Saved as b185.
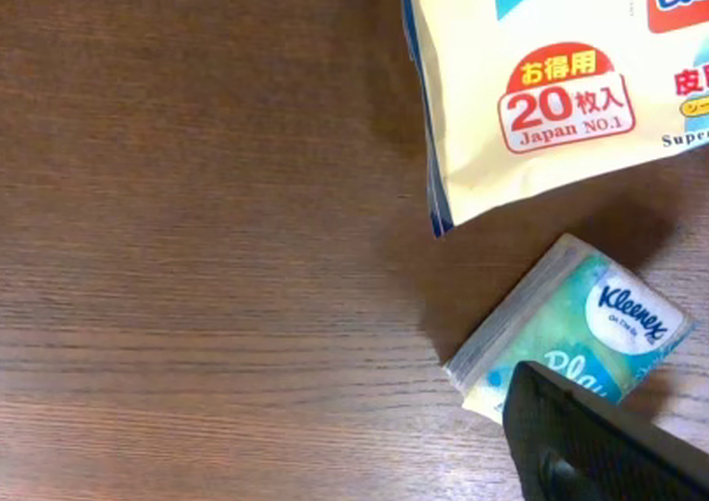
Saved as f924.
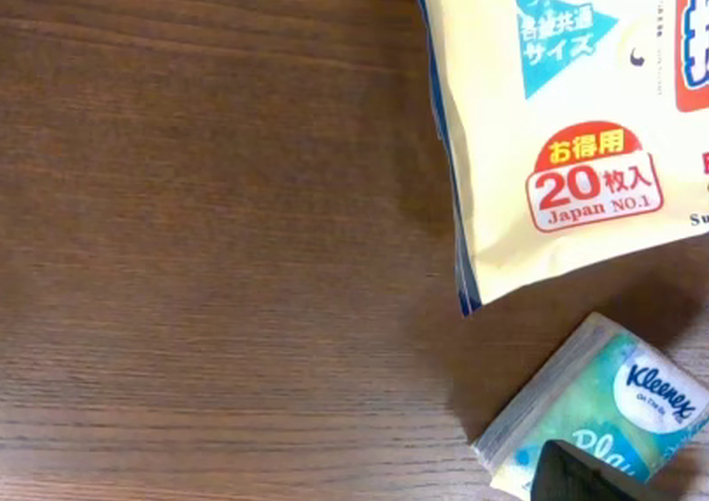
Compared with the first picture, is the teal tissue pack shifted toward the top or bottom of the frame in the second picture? bottom
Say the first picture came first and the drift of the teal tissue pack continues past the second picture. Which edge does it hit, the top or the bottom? the bottom
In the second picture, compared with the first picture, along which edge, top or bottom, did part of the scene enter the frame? top
